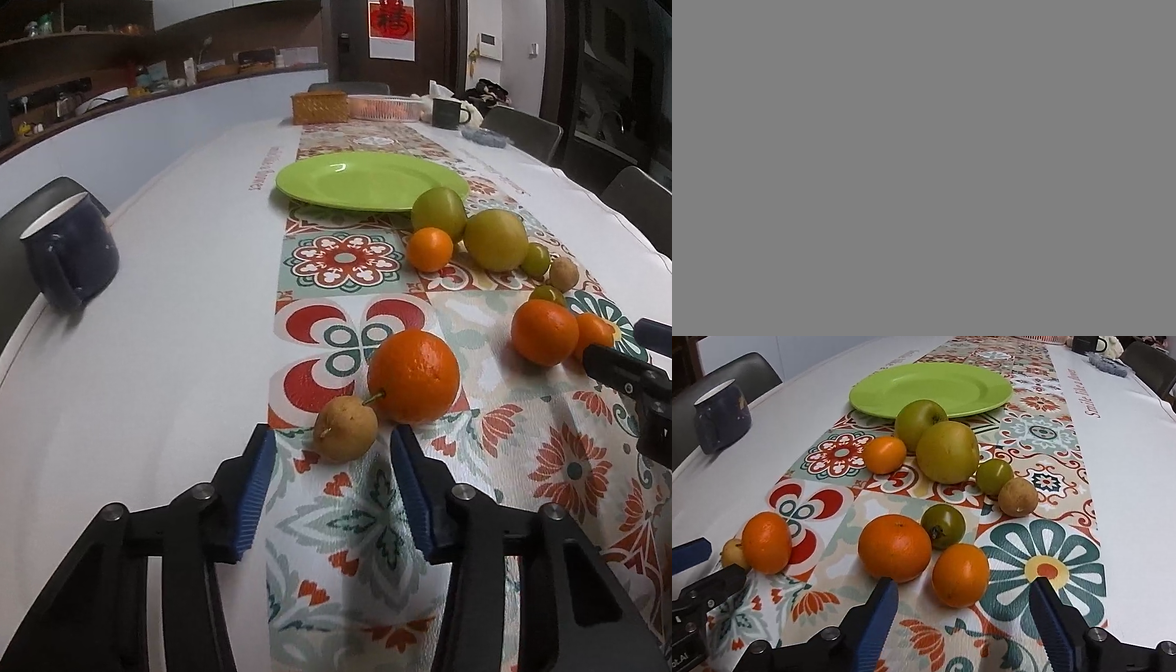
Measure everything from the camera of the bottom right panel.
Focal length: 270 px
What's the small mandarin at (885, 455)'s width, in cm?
3.7 cm
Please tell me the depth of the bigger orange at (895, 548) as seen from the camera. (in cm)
13.6 cm
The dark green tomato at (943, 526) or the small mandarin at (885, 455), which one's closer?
the dark green tomato
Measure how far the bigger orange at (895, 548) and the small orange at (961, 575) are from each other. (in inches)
1.5 in
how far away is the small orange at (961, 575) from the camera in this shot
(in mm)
134 mm
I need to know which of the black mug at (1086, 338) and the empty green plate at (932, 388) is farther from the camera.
the black mug
